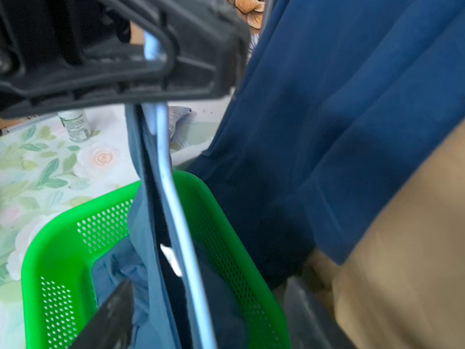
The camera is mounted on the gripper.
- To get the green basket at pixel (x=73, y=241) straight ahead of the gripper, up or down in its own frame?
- down
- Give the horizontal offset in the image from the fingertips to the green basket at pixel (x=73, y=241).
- left: 8.0 inches
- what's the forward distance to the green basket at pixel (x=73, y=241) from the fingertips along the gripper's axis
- approx. 8.8 inches
